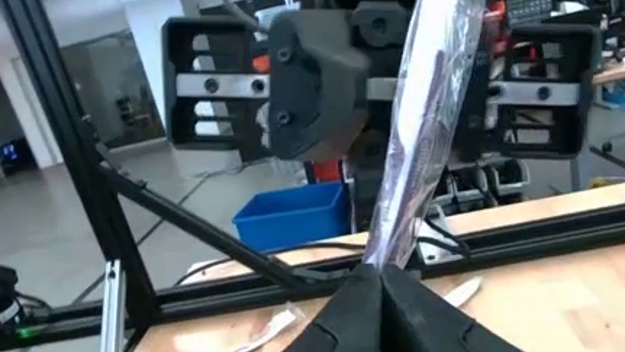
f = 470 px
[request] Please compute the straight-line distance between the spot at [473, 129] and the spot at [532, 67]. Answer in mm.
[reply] A straight line from the spot at [473, 129] to the spot at [532, 67] would be 47 mm long.
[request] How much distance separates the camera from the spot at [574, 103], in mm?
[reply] The range from the camera to the spot at [574, 103] is 198 mm.
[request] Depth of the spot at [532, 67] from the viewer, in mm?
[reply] The distance between the lens and the spot at [532, 67] is 206 mm.
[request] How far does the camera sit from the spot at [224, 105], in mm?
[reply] The distance from the camera to the spot at [224, 105] is 217 mm.
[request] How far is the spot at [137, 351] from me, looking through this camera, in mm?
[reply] The distance from the camera to the spot at [137, 351] is 599 mm.
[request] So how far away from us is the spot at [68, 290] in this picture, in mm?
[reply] The spot at [68, 290] sits 3031 mm from the camera.
